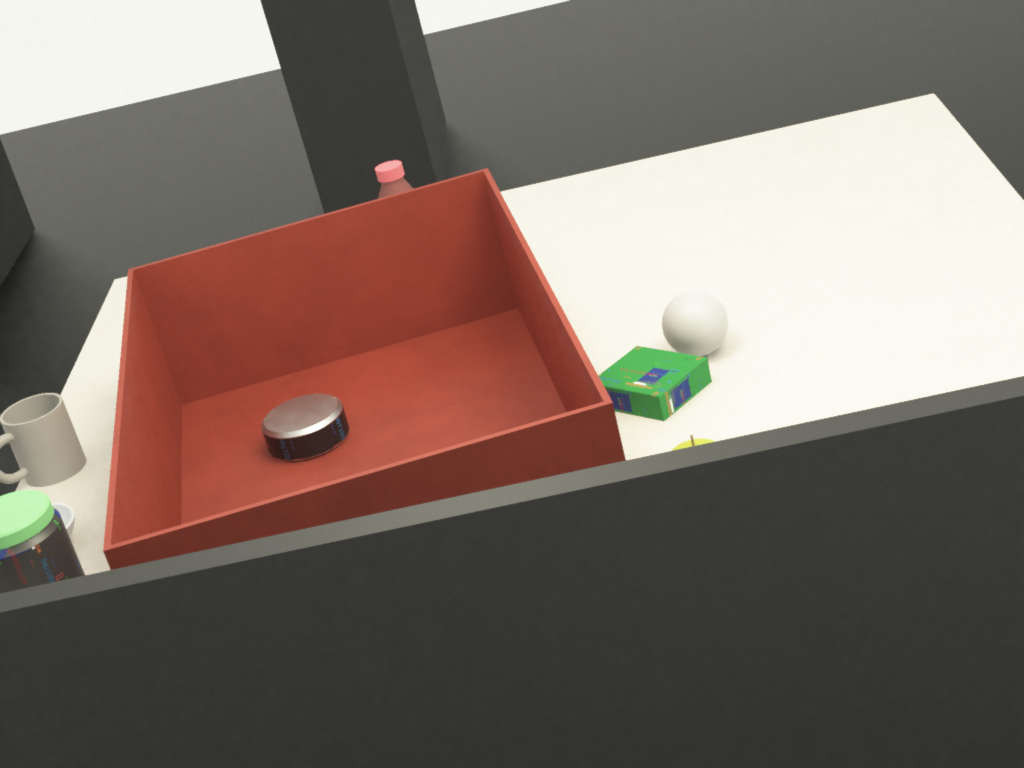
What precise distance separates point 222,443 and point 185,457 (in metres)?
0.041

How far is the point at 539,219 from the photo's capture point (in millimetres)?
2126

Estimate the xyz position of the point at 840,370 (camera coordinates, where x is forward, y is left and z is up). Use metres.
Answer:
(1.605, -0.312, 0.013)

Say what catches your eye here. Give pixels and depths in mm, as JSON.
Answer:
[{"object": "ball", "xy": [695, 323], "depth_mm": 1656}, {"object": "box", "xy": [654, 381], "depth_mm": 1611}]

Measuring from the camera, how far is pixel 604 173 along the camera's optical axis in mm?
2218

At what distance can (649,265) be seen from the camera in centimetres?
192.3

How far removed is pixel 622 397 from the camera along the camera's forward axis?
161.7 centimetres

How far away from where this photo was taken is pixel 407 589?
912 mm

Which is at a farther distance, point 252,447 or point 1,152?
point 1,152

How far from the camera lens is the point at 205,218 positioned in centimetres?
466.3

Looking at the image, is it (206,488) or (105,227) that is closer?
(206,488)

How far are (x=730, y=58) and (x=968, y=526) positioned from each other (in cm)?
409.2

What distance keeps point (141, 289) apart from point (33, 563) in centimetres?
44.9

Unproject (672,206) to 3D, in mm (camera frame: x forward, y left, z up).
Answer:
(2063, -196, 217)

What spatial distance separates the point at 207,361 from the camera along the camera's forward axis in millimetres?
1856

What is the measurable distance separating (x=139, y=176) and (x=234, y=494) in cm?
367.9

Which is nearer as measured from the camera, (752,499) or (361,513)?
(752,499)

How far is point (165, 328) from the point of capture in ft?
6.009
